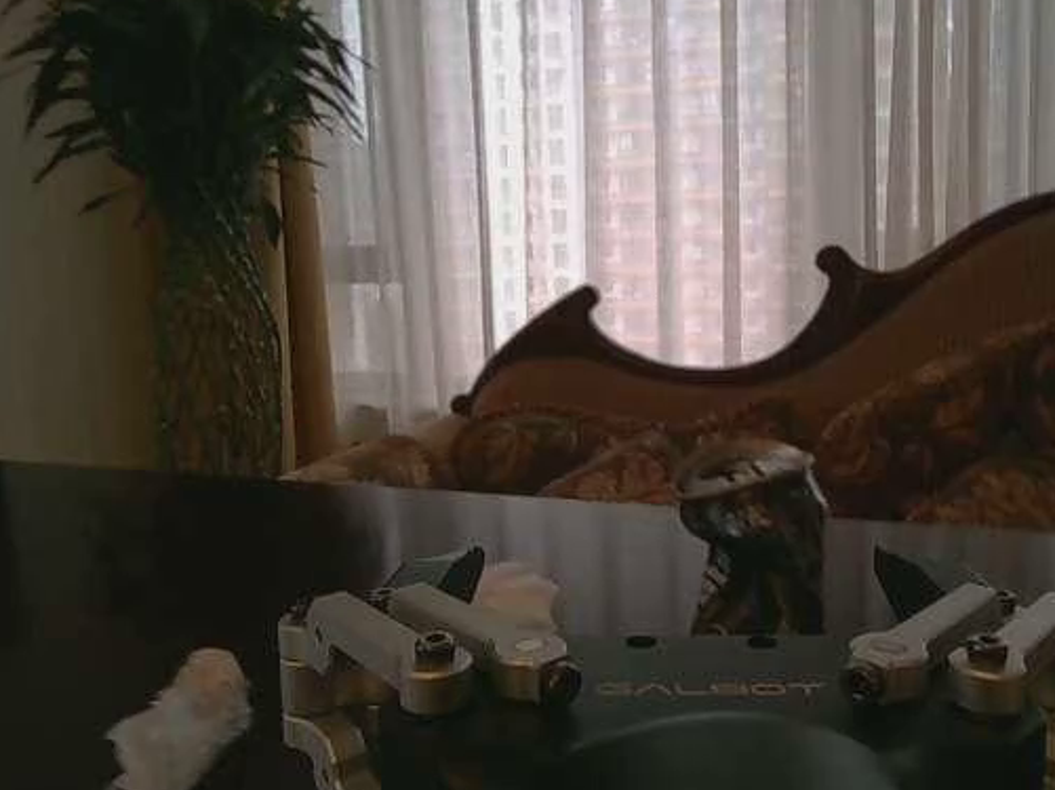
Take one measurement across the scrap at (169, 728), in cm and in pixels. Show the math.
Physical size: about 3.2 cm
Edges: (147, 705), (210, 771)
Apparent size = sqrt((210 - 147)^2 + (771 - 705)^2) = 91 px
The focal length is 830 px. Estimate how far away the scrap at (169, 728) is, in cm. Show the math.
Depth = focal length * physical size / apparent size = 830 * 3.2 / 91 = 29.2 cm
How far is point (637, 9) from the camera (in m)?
2.30
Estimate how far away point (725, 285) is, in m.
2.34
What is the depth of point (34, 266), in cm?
234.2
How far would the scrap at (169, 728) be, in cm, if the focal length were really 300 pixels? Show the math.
Depth = focal length * physical size / apparent size = 300 * 3.2 / 91 = 10.5 cm
